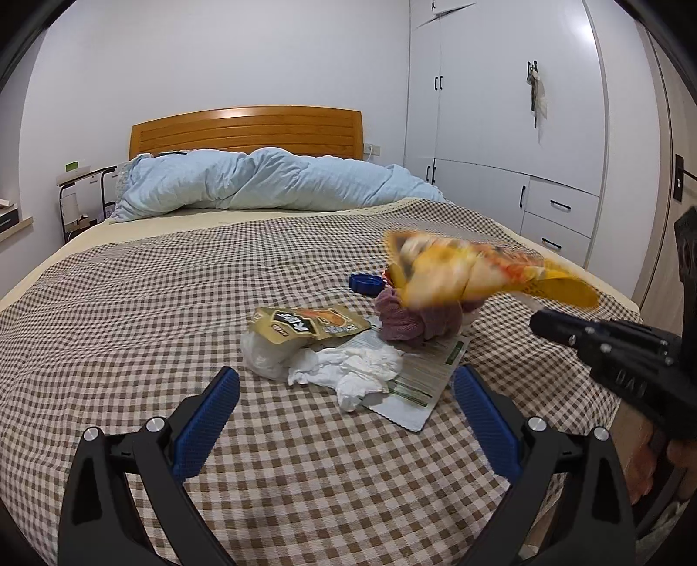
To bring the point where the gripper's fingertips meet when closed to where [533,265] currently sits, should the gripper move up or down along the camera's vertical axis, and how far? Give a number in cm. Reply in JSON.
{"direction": "up", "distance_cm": 5.6}

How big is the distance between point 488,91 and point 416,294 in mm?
1753

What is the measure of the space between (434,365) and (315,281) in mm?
222

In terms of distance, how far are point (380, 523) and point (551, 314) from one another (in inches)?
6.84

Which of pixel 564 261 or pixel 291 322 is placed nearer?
pixel 291 322

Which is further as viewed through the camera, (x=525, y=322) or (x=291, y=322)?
(x=525, y=322)

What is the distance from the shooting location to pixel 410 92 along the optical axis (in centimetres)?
179.5

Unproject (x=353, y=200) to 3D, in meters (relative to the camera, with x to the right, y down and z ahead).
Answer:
(0.028, -0.324, 0.887)

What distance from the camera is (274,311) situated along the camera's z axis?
0.248 meters

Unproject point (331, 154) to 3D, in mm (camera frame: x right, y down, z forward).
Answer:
(-110, -1058, 1829)

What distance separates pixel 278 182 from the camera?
0.825 m

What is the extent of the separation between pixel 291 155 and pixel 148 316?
0.757 m

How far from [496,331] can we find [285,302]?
0.282 meters

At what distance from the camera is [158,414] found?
0.156 metres

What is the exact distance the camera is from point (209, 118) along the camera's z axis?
54.86 inches

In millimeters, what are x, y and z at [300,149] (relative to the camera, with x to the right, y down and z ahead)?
(-332, -1057, 1734)

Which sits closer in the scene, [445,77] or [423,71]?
[445,77]

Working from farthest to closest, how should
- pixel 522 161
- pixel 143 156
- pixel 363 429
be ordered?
pixel 522 161
pixel 143 156
pixel 363 429

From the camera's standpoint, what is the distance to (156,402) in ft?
0.542

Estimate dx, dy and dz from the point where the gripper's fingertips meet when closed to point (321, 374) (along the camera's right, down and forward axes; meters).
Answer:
(-0.020, 0.032, 0.086)

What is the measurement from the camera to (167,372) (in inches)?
7.71

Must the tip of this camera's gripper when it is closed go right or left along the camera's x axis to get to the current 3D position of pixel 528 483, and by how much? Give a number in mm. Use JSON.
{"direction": "right", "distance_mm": 46}

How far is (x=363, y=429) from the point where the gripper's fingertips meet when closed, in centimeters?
7.7

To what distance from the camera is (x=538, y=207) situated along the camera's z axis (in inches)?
42.18

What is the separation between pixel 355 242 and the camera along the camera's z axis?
581mm

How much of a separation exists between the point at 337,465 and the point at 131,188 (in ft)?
4.473

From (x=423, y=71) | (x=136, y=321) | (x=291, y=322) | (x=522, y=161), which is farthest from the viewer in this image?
(x=423, y=71)
